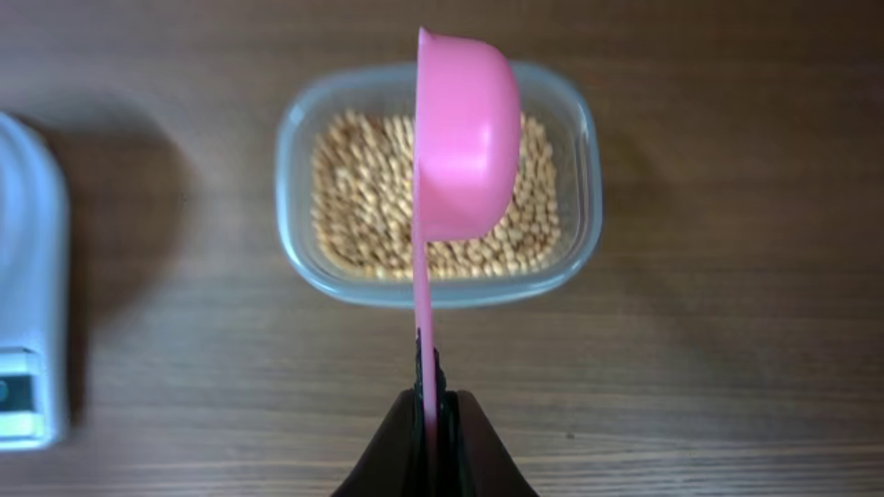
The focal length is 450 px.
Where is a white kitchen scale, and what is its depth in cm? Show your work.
Position in the image: (35, 249)
Edges: (34, 131), (34, 447)
Size in pixels = 447 − 131 = 316 px
Real size ≈ 19.7 cm
Distance = focal length × real size ÷ size in pixels = 450 × 19.7 ÷ 316 = 28.1 cm
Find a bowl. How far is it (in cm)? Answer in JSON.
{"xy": [373, 90], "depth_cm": 23.2}
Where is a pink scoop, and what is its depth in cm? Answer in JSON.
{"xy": [467, 126], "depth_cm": 11.3}
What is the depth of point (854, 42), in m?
0.30
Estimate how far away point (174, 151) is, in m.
0.30
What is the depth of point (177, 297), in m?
0.29
